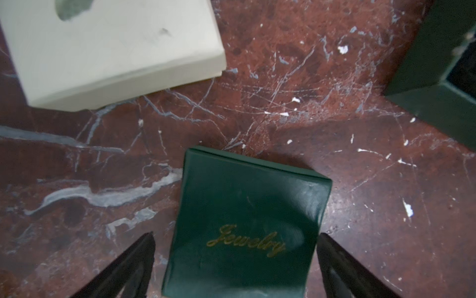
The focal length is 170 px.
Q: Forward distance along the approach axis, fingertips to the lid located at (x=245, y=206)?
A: 0.006m
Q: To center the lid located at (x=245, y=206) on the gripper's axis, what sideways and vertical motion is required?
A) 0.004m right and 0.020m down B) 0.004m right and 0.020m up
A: B) 0.004m right and 0.020m up
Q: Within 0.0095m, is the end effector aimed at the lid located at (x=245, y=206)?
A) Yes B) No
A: B) No
